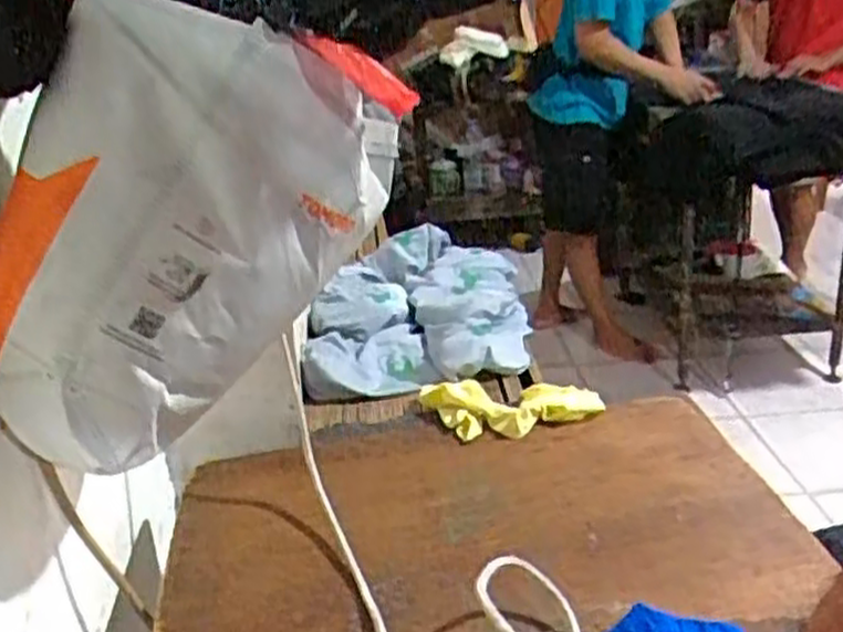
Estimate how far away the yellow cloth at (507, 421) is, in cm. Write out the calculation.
Opposite edges: (423, 409), (600, 396)
Physical size ~ 20.0 cm
Apparent size = sqrt((600 - 423)**2 + (409 - 396)**2) = 177 px
Focal length ~ 860 px
Distance from the camera = focal length * physical size / apparent size = 860 * 20.0 / 177 = 97.2 cm
